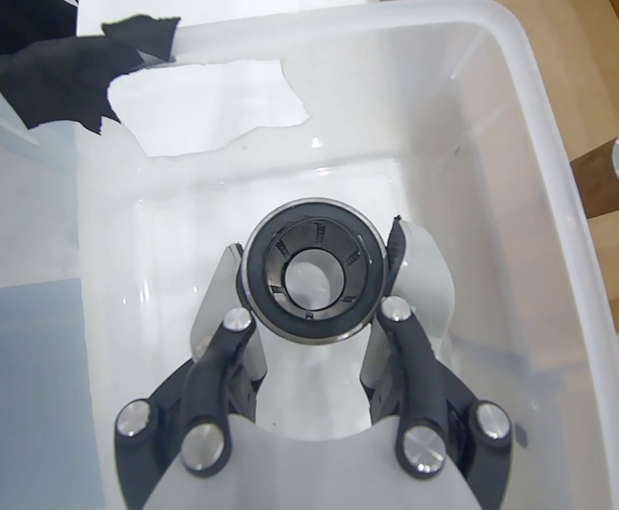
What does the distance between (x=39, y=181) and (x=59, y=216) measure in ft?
0.298

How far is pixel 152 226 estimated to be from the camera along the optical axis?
0.604 feet

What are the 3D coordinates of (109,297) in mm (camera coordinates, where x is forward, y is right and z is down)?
(179, -119, 25)

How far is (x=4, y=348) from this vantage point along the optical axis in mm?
357

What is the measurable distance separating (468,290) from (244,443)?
4.78 inches

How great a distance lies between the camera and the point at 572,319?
81 millimetres

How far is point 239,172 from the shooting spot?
7.15 inches

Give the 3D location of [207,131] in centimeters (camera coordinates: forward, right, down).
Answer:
(13.6, -4.8, -5.7)

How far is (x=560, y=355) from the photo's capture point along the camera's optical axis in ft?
0.287

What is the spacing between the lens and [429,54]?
0.344 ft

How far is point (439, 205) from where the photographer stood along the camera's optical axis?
156 millimetres

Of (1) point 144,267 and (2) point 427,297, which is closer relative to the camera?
(2) point 427,297

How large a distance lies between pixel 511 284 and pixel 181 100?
0.146m

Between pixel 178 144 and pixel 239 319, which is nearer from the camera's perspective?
pixel 239 319

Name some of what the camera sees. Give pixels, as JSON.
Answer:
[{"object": "clear plastic tub", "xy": [528, 55]}, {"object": "black ring-shaped bearing", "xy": [259, 277]}]

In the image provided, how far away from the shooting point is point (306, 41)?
9.5 cm

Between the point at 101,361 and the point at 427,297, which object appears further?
the point at 101,361

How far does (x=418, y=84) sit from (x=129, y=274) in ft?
0.612
